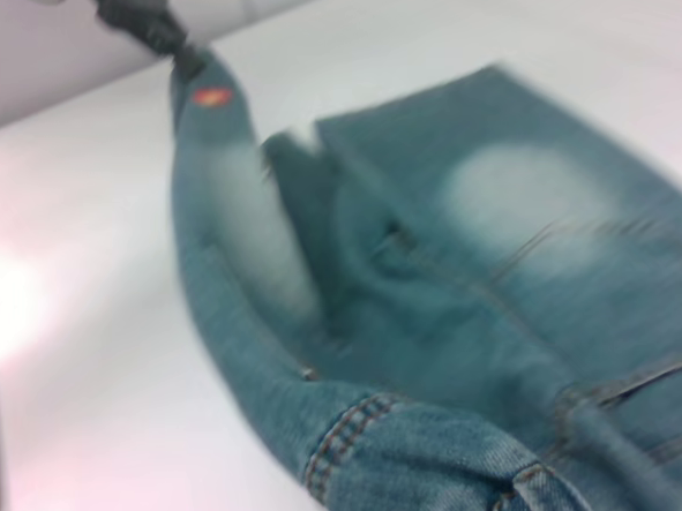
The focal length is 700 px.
**what is distance of the point at (486, 119) to the camera
Use metres. Reply in plain English.**
Along the camera's viewing axis, the point at (486, 119) is 0.586 m out.

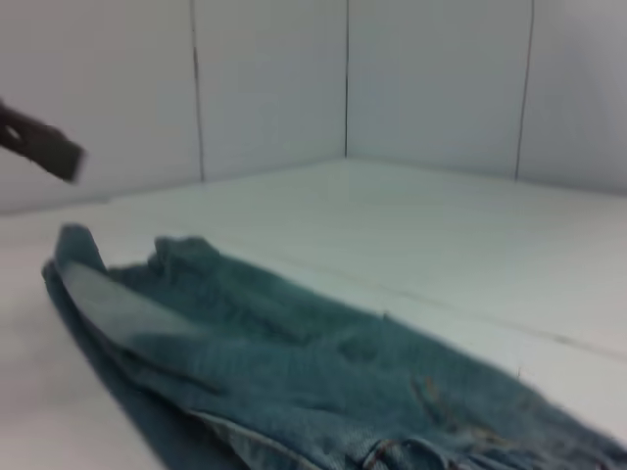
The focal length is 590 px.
**what is distance of the point at (594, 239) to the camera
Use metres. Reply in plain English.**
Along the camera's viewing axis, the point at (594, 239) is 0.712 m out.

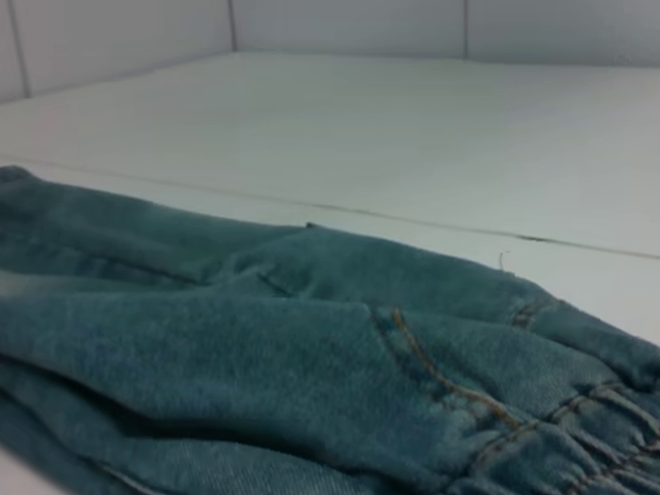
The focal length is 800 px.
**what is distance of the point at (610, 309) to the camera
Use metres. Reply in plain English.**
Along the camera's viewing axis, the point at (610, 309) is 0.371 m out.

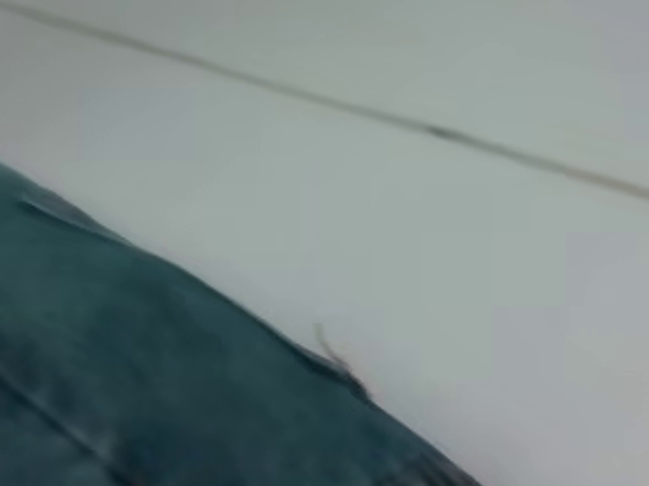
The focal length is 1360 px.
**what is distance of the point at (170, 30) to the camera
Use metres. Reply in plain English.**
Along the camera's viewing axis, the point at (170, 30) is 0.525 m out.

